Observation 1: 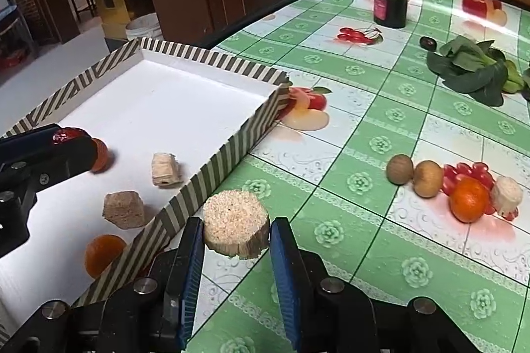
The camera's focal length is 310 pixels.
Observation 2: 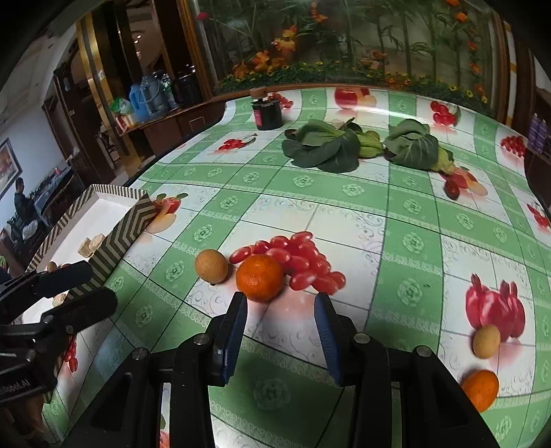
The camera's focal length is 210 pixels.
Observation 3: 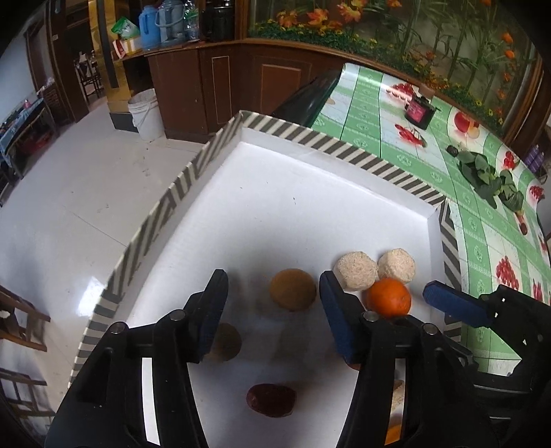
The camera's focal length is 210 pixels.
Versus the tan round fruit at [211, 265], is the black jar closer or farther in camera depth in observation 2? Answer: Farther.
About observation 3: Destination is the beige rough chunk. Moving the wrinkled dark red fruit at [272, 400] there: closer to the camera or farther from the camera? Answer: Farther.
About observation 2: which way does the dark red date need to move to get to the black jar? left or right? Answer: Left.
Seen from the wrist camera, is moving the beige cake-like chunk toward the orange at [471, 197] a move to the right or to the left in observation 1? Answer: Right.
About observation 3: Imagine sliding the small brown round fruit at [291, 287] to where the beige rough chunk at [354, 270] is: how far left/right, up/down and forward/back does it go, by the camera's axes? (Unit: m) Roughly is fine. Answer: 0.04 m to the right / 0.01 m up / 0.01 m forward.
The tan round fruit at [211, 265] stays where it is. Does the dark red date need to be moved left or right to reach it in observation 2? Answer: Left.
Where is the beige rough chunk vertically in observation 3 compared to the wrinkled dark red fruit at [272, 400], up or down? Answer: Up.
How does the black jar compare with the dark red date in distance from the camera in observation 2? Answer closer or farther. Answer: Farther.
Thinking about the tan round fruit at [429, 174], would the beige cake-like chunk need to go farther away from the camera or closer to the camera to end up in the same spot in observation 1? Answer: Farther.
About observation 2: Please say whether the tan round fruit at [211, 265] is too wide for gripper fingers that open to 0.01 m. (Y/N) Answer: Y.
